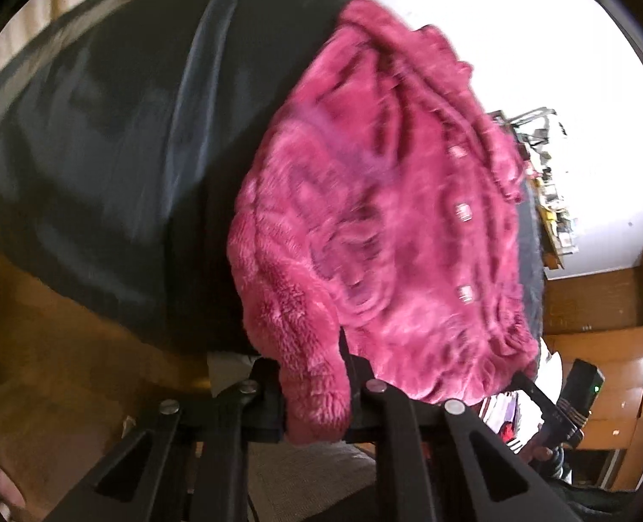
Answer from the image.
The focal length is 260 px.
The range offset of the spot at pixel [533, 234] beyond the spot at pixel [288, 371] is 19.5 inches.
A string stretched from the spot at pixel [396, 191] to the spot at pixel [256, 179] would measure 4.7 inches.
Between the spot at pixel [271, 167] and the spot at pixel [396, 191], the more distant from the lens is the spot at pixel [396, 191].
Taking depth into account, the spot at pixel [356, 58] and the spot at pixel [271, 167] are 7.3 inches apart.
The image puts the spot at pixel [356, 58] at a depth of 8.1 inches.
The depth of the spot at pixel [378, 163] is 7.6 inches.
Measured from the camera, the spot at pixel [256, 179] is 4.9 inches away.
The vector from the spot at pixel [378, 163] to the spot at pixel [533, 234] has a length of 27.3 inches.
